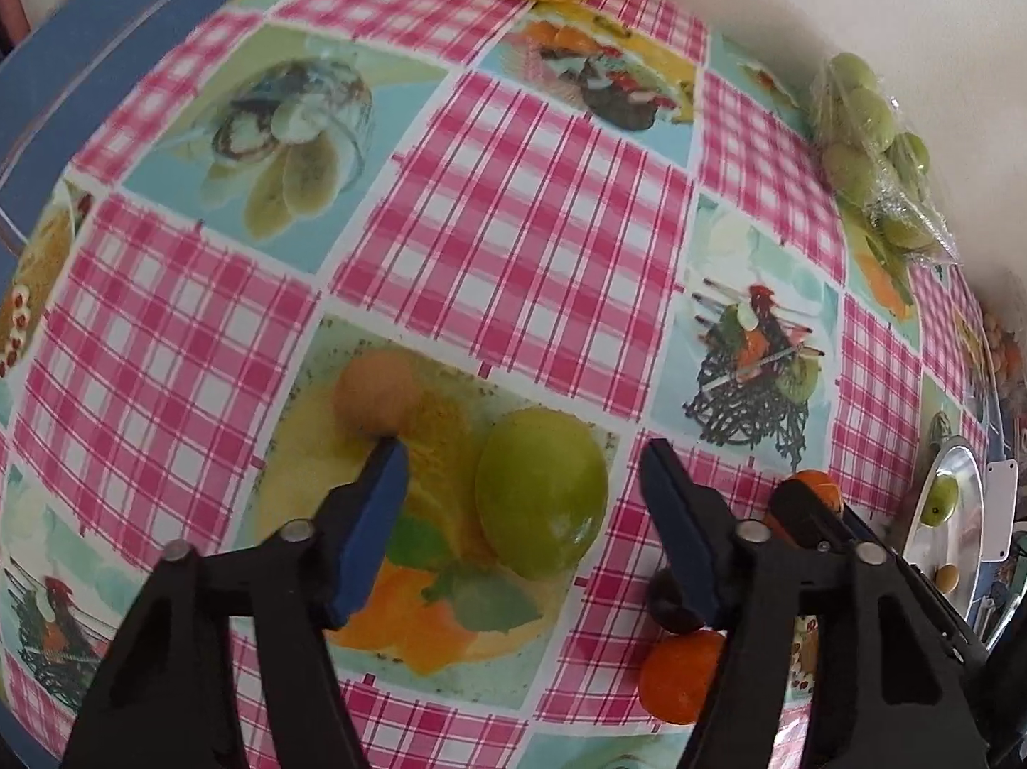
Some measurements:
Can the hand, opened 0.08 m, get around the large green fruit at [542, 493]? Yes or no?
Yes
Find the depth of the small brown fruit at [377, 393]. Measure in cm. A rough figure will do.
12 cm
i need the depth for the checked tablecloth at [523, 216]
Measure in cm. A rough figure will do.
17 cm
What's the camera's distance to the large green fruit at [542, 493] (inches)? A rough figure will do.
4 in
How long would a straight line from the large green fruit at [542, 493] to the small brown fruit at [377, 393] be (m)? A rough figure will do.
0.05 m
